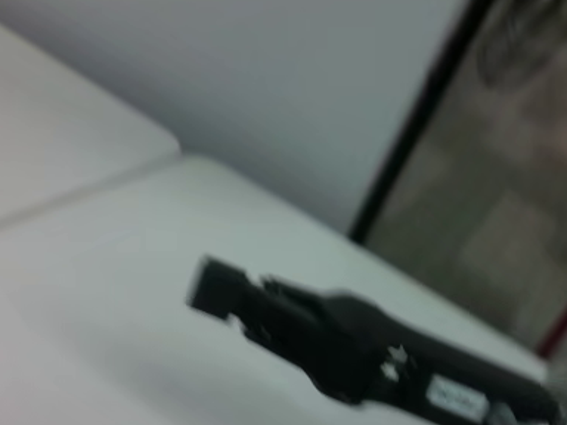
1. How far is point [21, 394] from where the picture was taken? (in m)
0.421m
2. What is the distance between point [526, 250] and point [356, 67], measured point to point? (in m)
1.656m
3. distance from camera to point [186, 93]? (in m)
0.750m
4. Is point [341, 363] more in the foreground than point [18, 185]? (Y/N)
Y
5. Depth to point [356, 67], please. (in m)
0.697m
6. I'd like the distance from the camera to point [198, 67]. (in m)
0.739m
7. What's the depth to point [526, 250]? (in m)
2.243m
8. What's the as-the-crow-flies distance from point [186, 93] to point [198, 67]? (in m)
0.025m
